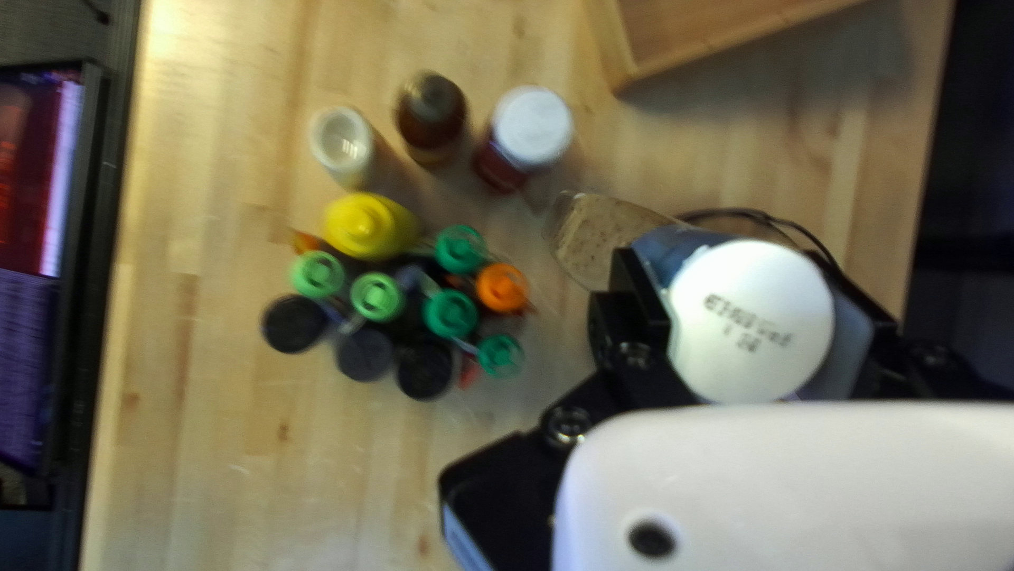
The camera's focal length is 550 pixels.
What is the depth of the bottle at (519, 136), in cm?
37.6
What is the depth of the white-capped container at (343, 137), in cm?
36.7
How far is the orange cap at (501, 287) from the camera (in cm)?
37.7
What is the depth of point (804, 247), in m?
0.554
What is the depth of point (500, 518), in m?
0.095
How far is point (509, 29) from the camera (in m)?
0.520
